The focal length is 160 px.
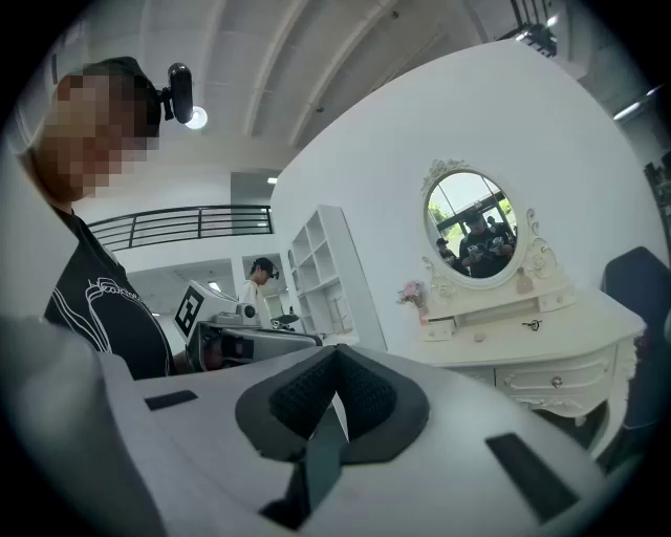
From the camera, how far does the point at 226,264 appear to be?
2.87m

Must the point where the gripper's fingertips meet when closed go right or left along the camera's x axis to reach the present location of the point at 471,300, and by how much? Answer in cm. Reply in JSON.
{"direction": "right", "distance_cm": 71.6}

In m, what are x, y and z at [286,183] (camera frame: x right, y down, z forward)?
(-0.835, -1.471, 2.484)

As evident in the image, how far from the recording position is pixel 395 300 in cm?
110.6

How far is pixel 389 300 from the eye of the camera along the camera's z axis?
3.774 ft

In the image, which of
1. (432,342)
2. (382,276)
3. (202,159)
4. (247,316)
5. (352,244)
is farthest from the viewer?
(202,159)

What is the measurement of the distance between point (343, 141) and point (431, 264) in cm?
140.2

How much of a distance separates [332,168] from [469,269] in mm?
1506

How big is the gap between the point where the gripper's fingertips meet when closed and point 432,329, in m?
0.75

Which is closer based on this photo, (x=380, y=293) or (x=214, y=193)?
(x=380, y=293)

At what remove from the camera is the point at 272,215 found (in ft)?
11.37

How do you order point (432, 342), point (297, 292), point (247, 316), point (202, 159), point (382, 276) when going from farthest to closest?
point (202, 159), point (297, 292), point (382, 276), point (432, 342), point (247, 316)

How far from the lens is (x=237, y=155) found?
345.2cm

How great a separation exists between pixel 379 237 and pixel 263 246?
2697 mm

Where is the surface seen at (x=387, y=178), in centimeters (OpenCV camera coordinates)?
(37.5, -64.1, 101.9)

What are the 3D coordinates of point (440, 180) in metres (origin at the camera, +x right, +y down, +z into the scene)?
(0.592, -0.488, 0.724)

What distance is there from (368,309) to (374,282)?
226 mm

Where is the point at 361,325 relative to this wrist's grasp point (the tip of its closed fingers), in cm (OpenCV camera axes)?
(20.5, 38.5, 104.8)

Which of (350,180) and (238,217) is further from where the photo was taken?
(238,217)

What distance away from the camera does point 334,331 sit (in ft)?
5.23

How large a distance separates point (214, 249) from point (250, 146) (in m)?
3.38

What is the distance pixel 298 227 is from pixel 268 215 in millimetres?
1785

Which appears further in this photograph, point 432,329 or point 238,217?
point 238,217

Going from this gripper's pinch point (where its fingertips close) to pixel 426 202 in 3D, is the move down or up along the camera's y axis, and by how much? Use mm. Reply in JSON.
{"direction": "up", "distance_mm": 430}

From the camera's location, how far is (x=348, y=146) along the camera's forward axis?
1267 millimetres

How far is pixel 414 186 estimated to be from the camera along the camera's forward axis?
2.829ft

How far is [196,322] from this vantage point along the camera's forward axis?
13.8cm
